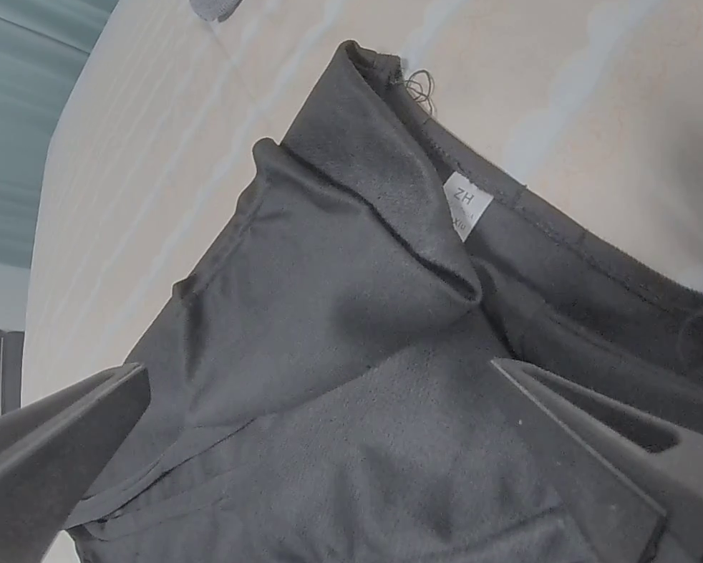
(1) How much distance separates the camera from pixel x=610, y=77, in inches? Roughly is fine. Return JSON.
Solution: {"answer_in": 4}
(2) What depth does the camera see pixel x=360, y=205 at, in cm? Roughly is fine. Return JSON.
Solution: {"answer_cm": 16}
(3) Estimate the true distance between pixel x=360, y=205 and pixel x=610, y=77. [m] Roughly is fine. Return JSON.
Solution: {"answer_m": 0.11}
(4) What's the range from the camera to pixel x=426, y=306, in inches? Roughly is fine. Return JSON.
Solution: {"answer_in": 5}
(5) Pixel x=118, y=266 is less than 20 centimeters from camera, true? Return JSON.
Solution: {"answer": false}
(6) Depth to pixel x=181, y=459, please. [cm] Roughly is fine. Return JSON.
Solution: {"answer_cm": 23}
